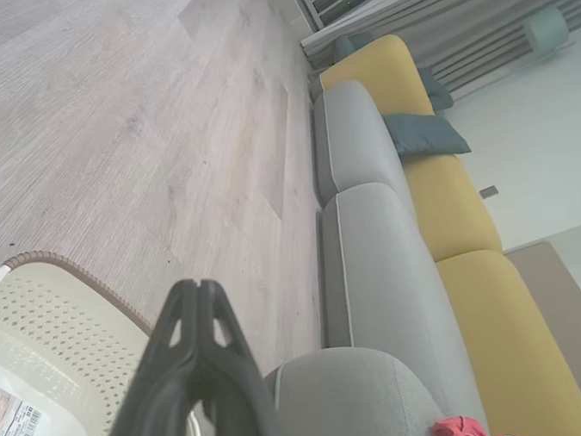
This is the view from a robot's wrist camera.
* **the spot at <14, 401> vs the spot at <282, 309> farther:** spot at <282, 309>
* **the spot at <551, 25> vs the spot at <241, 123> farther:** spot at <551, 25>
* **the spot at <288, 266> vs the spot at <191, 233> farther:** spot at <288, 266>
